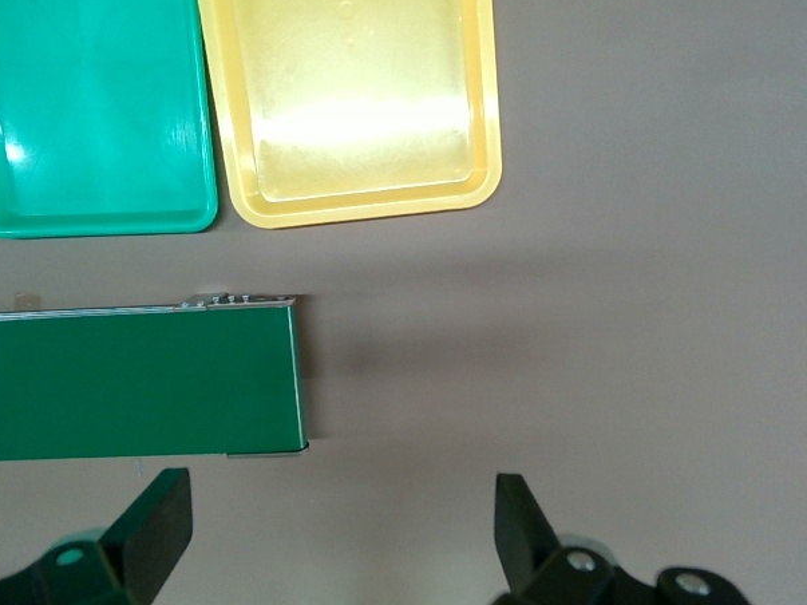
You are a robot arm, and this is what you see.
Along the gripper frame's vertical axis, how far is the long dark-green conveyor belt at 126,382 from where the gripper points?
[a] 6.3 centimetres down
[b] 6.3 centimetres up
[a]
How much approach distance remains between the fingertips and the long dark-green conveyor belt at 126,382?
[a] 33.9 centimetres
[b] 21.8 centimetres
[a]
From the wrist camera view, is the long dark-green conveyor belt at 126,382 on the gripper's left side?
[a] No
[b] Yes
[b]
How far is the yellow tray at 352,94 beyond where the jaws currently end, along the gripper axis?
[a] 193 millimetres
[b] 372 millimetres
[b]
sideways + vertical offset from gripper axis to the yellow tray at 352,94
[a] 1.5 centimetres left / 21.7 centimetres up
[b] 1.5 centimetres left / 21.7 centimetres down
[a]
